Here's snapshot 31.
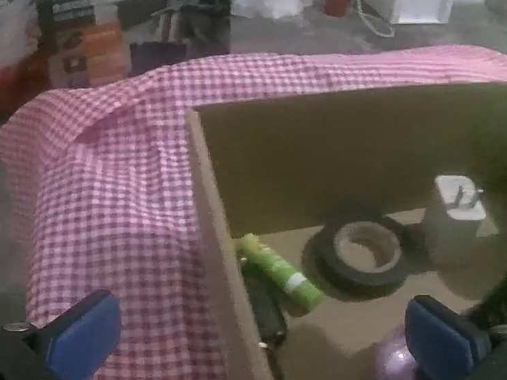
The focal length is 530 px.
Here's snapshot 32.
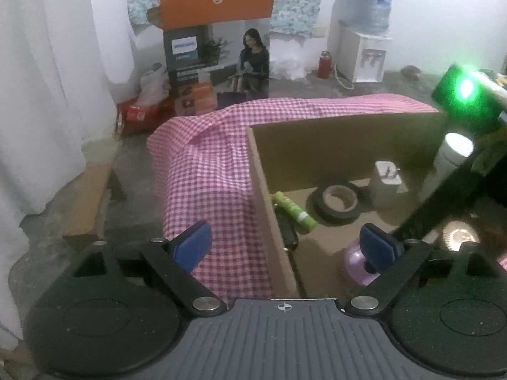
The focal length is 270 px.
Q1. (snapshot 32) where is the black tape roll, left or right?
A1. Right

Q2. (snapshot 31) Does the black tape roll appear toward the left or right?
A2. Right

